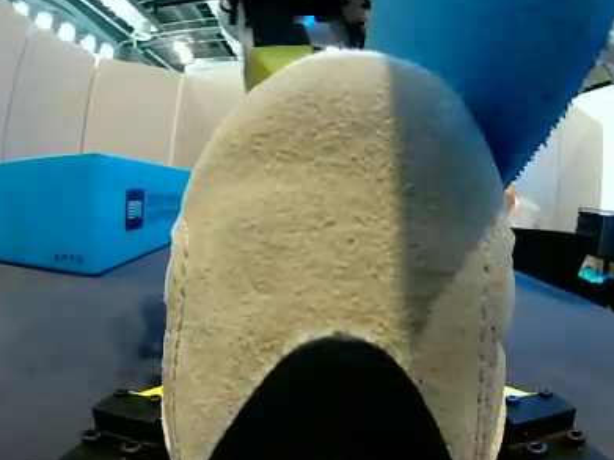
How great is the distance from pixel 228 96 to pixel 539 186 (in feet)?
8.02

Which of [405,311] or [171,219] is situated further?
[171,219]

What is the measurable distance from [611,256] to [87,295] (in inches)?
105.78

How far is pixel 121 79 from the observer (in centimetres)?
210.4

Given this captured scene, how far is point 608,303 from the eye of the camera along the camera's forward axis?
1.50 m

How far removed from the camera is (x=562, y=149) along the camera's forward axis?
1.91m

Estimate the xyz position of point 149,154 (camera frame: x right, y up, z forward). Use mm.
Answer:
(-1280, 619, 2440)

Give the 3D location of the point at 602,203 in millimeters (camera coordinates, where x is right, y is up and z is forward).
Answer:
(2555, 285, 2043)

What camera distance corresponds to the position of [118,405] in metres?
0.06

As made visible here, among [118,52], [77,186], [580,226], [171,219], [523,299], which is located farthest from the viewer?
[118,52]

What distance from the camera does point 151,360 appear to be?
0.18 m

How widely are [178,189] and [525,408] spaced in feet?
2.05

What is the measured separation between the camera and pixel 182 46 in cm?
519.6

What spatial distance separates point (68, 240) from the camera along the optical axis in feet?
1.06

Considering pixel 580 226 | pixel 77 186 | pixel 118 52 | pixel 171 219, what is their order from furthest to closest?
pixel 118 52, pixel 580 226, pixel 171 219, pixel 77 186

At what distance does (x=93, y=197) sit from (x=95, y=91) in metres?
2.38

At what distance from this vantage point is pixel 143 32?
471.6cm

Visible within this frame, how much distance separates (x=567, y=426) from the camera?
0.05 metres

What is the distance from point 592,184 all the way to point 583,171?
0.596 feet

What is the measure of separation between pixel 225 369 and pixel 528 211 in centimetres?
161.9

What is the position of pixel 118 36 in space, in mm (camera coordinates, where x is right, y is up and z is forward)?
(-3570, 3604, 4675)

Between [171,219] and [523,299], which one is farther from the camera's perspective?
[171,219]

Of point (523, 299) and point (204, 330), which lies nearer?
point (204, 330)
